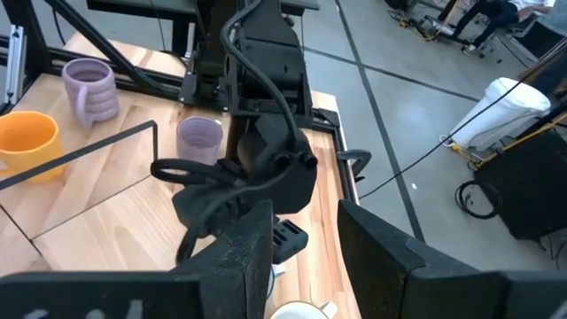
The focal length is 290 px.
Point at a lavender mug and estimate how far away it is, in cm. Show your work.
Position in the image: (87, 74)
Edges: (82, 59), (102, 120)
Span in pixels = √((102 − 82)² + (120 − 59)²) = 64 px
Physical span ≈ 12.4 cm
Depth = focal length × physical span ÷ span in pixels = 290 × 12.4 ÷ 64 = 56.2 cm
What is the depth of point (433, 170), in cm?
234.5
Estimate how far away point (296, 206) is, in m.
0.270
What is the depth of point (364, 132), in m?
2.376
